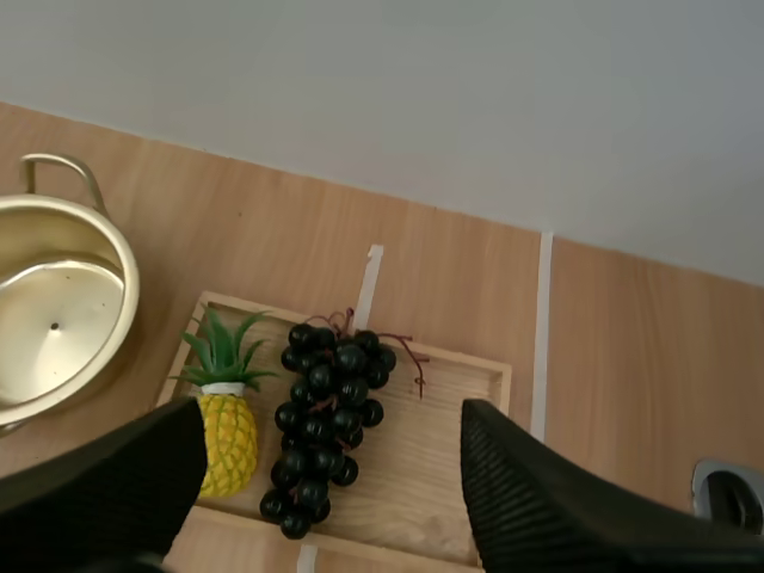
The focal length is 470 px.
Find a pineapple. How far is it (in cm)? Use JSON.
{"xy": [223, 375], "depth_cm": 31.7}
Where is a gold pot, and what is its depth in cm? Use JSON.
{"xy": [67, 263], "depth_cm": 36.8}
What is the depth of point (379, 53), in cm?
31.3
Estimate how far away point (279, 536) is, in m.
0.33
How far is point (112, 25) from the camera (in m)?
0.33
